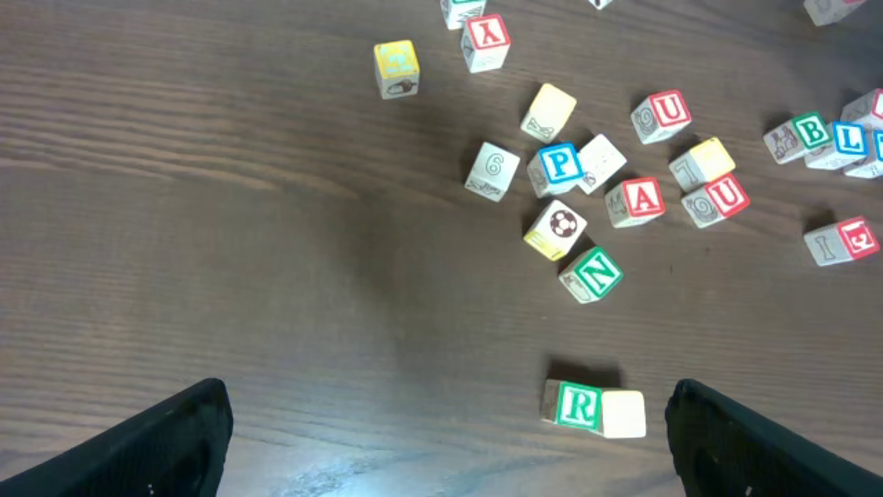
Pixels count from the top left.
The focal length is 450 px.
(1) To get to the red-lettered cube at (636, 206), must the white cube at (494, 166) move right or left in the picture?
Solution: Right.
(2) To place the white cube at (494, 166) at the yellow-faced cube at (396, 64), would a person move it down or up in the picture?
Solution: Up.
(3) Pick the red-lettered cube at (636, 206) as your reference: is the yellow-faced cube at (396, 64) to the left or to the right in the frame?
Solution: Left.
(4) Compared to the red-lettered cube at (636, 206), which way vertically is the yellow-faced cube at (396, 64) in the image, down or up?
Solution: Up.
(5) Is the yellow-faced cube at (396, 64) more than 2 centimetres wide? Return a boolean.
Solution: True
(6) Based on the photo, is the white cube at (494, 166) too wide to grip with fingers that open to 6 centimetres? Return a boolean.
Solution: False
